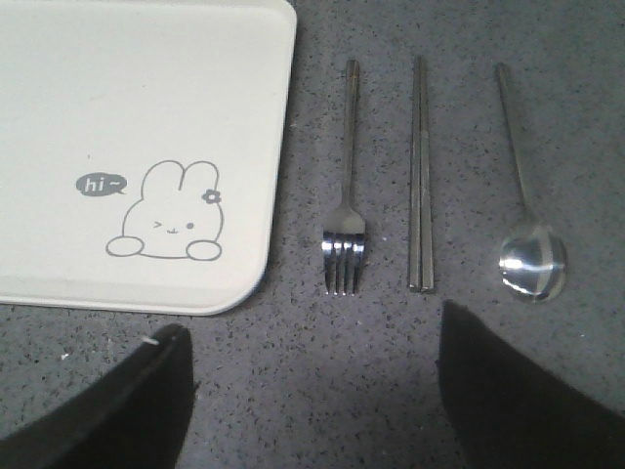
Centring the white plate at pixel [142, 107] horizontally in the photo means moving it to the right.
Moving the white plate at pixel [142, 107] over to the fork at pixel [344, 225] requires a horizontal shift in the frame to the right.
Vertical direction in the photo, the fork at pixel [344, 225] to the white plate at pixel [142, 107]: up.
